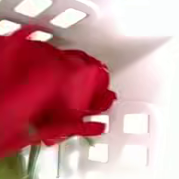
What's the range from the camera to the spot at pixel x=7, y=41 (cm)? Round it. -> 16 centimeters
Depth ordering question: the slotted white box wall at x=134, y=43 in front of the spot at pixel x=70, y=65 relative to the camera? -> nope
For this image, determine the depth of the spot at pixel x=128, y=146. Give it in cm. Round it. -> 23 centimeters
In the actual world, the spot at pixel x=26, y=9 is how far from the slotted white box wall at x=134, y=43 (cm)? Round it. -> 9 centimeters
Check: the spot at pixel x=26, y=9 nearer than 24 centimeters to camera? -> yep
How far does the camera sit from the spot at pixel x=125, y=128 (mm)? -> 238 millimeters
